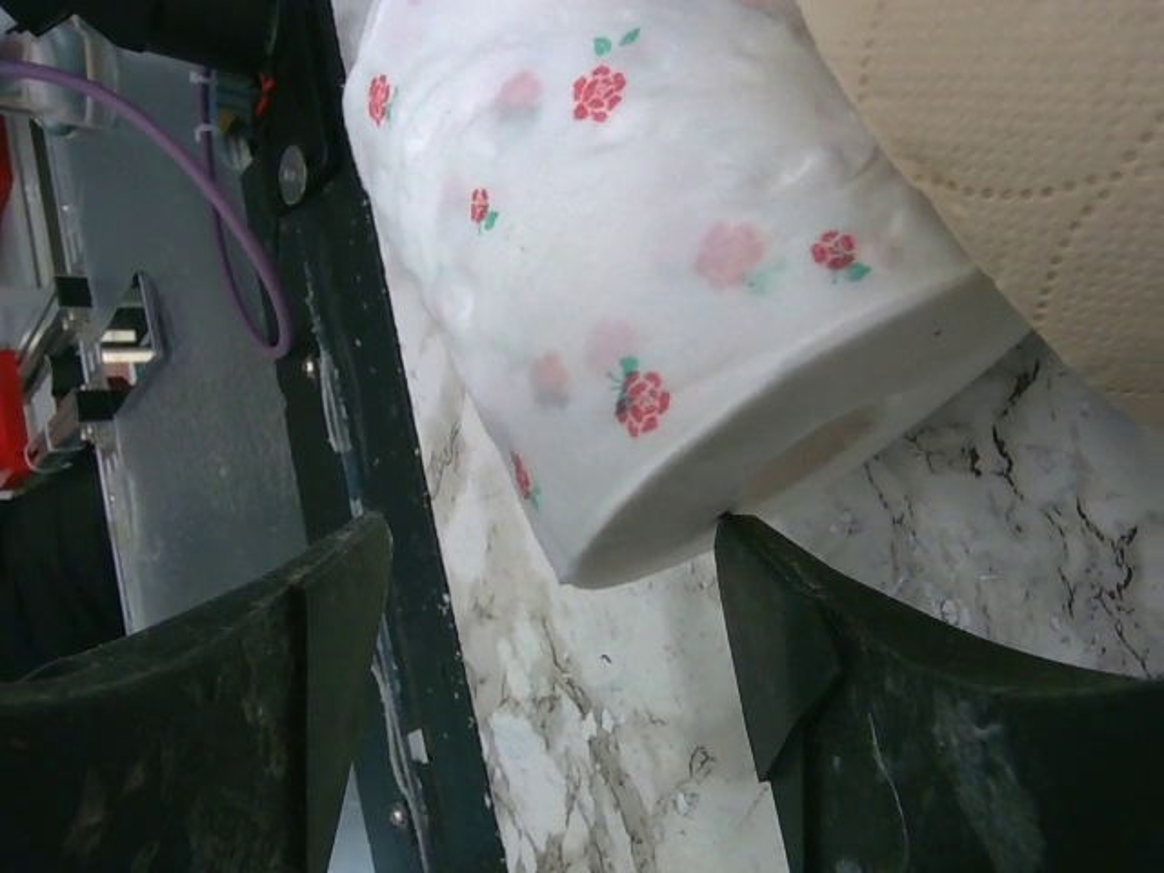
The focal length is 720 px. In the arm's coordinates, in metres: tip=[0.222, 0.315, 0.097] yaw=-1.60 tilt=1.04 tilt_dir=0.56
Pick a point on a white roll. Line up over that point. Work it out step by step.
White roll: pixel (697, 301)
Spot straight below the gripper: (753, 483)
Offset right in the picture ≈ 0.049 m (measured in the arm's xy plane; from this camera angle, the point appears left of the landing spot)
Offset up in the picture ≈ 0.040 m
Picture right, in the arm's axes = (cos(yaw), sin(yaw)) = (cos(-1.60), sin(-1.60)) = (-0.029, -1.000)
Picture up, in the arm's axes = (-sin(yaw), cos(yaw)) = (1.000, -0.029)
Move = offset right * picture right + offset up * picture up = 0.049 * (-0.029, -1.000) + 0.040 * (1.000, -0.029) = (0.039, -0.050) m
New position = tip + move = (0.222, 0.315) + (0.039, -0.050) = (0.261, 0.265) m
Distance to move = sqrt(0.039^2 + (-0.050)^2) = 0.063 m
Lined up before moving (within 0.02 m)? 0.063 >= 0.02, so no
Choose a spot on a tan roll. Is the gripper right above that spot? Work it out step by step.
Tan roll: pixel (1021, 110)
Spot straight below the gripper: (753, 483)
Offset right in the picture ≈ 0.087 m
Offset up in the picture ≈ 0.057 m
Picture right, in the arm's axes = (cos(yaw), sin(yaw)) = (cos(-1.60), sin(-1.60)) = (-0.029, -1.000)
Picture up, in the arm's axes = (-sin(yaw), cos(yaw)) = (1.000, -0.029)
Move = offset right * picture right + offset up * picture up = 0.087 * (-0.029, -1.000) + 0.057 * (1.000, -0.029) = (0.054, -0.089) m
New position = tip + move = (0.222, 0.315) + (0.054, -0.089) = (0.276, 0.226) m
Distance to move = sqrt(0.054^2 + (-0.089)^2) = 0.104 m
Lined up (within 0.02 m)? 0.104 >= 0.02, so no
